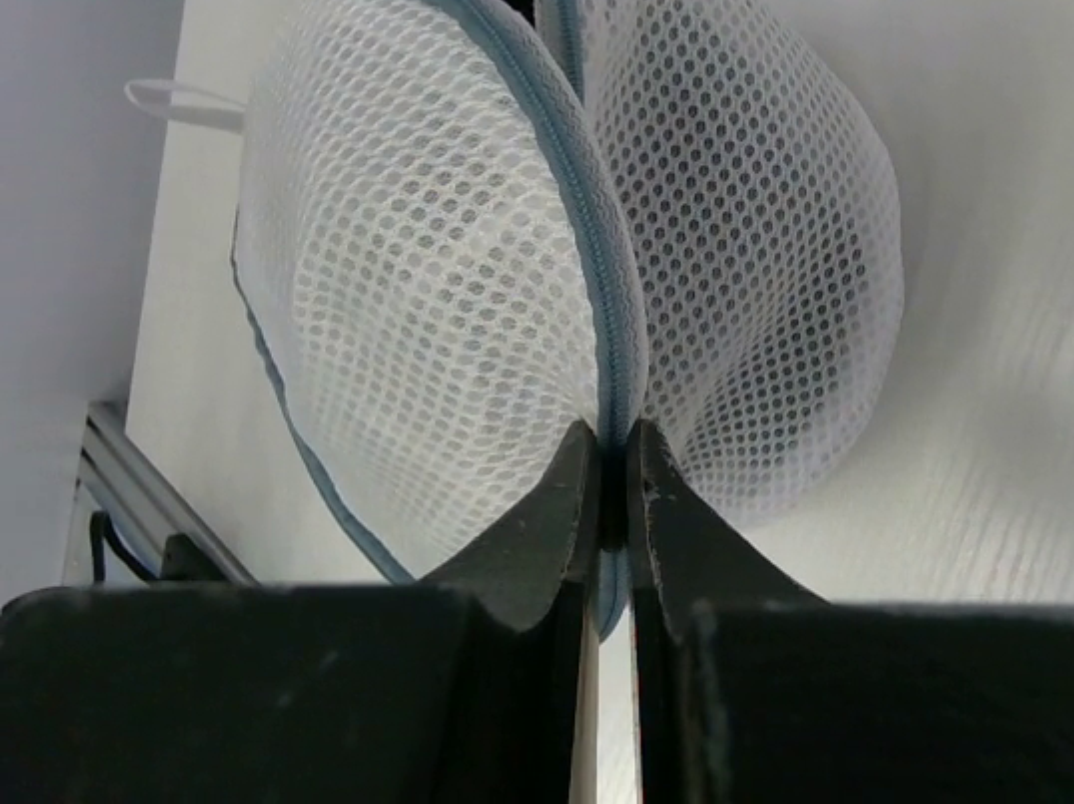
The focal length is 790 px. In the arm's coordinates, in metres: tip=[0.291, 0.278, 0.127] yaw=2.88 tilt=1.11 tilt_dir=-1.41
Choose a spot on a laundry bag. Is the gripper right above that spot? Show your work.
Laundry bag: pixel (555, 186)
Spot straight below the gripper: (713, 432)
Gap right in the picture ~ 0.009 m (as if seen from straight overhead; perspective puts the point's pixel left of the landing spot)
Gap up in the picture ~ 0.042 m
Picture right, in the arm's axes = (cos(yaw), sin(yaw)) = (cos(2.88), sin(2.88)) = (-0.966, 0.259)
Picture up, in the arm's axes = (-sin(yaw), cos(yaw)) = (-0.259, -0.966)
Move = gap right * picture right + gap up * picture up = 0.009 * (-0.966, 0.259) + 0.042 * (-0.259, -0.966) = (-0.020, -0.038) m
Goal = tip + move = (0.291, 0.278) + (-0.020, -0.038) = (0.271, 0.240) m
Length of the move = sqrt((-0.020)**2 + (-0.038)**2) = 0.043 m
Lined up (within 0.02 m)? 0.043 >= 0.02, so no
